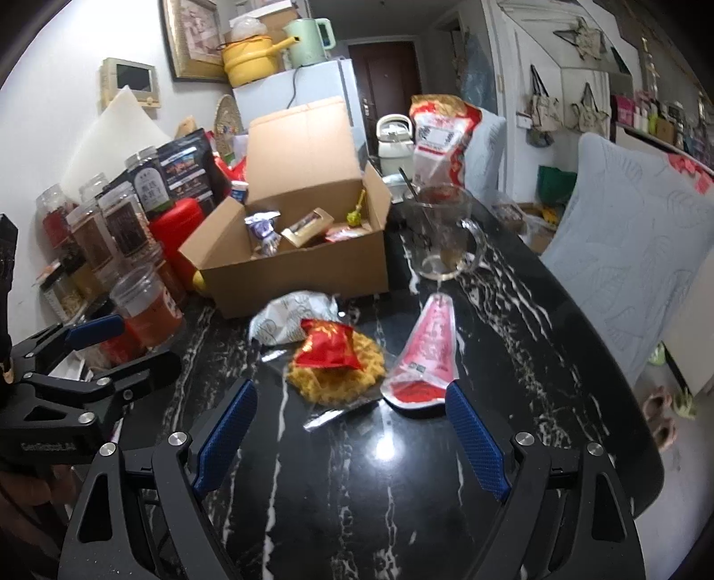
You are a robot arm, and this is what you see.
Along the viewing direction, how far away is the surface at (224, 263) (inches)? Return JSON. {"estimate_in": 15.1}
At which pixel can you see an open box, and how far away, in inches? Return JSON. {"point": [295, 271], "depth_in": 12.3}
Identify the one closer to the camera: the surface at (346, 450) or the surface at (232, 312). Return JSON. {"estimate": "surface at (346, 450)"}
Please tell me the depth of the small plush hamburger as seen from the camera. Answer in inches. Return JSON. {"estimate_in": null}
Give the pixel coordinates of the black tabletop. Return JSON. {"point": [514, 321]}
